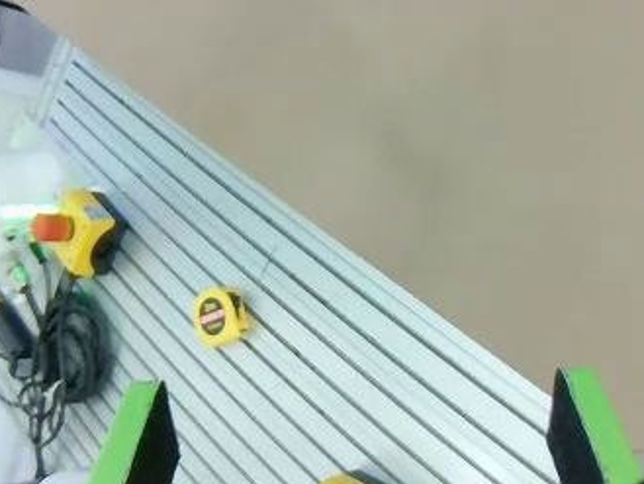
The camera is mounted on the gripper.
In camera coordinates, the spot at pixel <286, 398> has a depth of 0.69 m.
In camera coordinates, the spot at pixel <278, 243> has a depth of 0.70 m.
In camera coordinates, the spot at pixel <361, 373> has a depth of 0.64 m.
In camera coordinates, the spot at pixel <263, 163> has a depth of 0.53 m.
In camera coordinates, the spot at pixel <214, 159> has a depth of 0.76 m.
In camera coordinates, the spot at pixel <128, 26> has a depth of 0.64 m.
